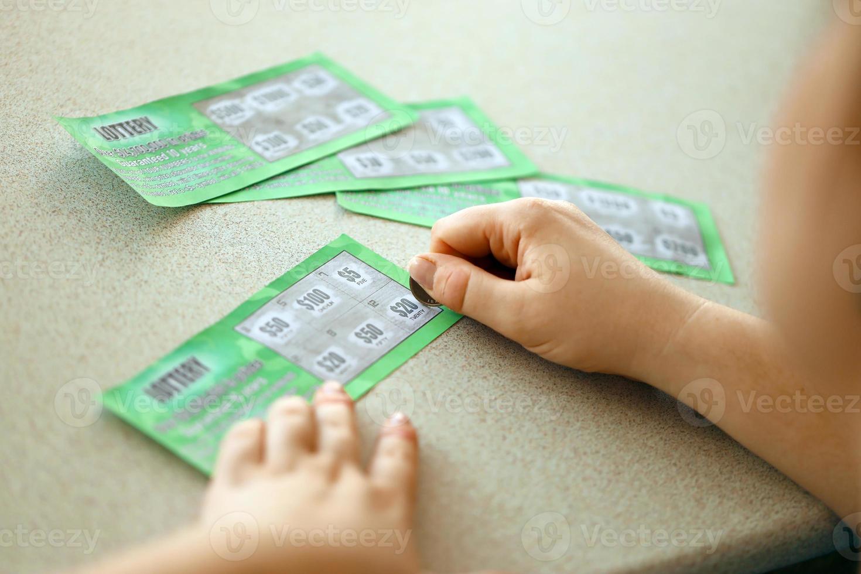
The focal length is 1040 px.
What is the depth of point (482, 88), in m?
0.483
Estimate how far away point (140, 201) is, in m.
0.368
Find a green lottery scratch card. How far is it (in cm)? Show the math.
Position in the image: (599, 201)
Opposite edges: (337, 194), (720, 239)
Size in the image = √((720 − 337)² + (239 − 194)²) = 386 px
Actual size ≈ 15.5 cm
Distance = focal length × actual size ÷ size in the image = 1040 × 15.5 ÷ 386 = 41.8 cm
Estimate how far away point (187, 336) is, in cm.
32.8
